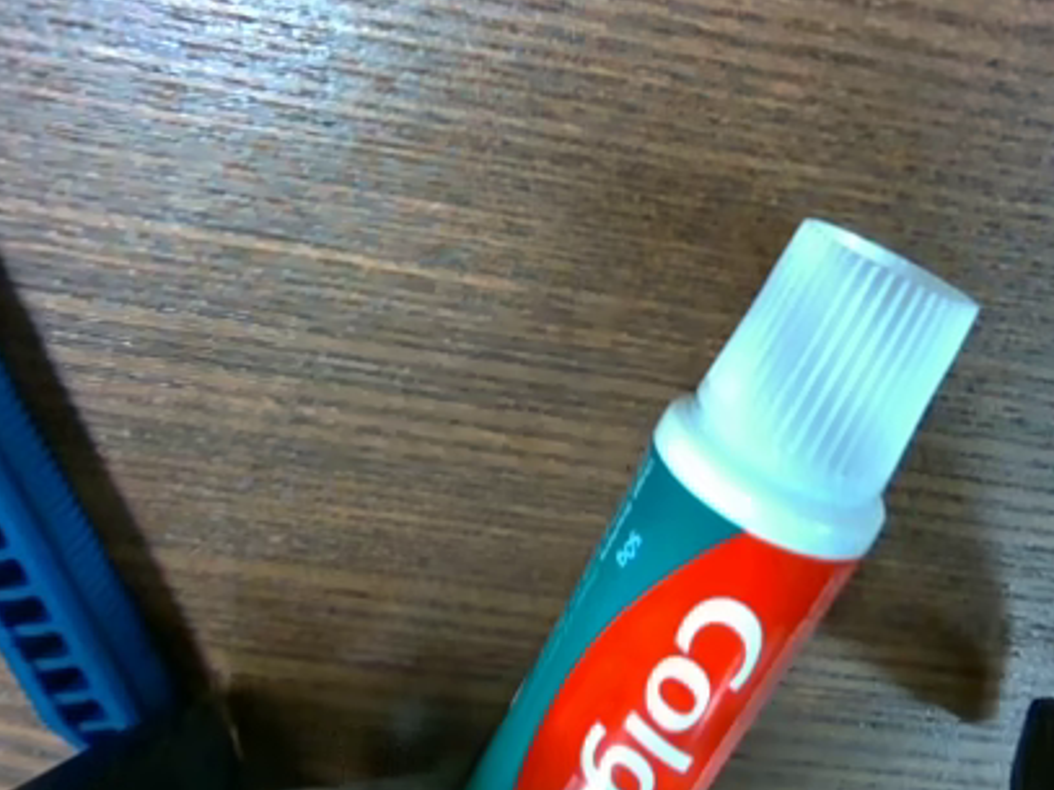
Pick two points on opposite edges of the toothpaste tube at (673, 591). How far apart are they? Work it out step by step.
True span ~ 2.0 cm
Edges: (598, 551), (791, 656)
Span in the image = sqrt((791 - 598)**2 + (656 - 551)**2) = 220 px
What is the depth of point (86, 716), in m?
0.090
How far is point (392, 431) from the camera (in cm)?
8.7
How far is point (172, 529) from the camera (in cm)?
9.1
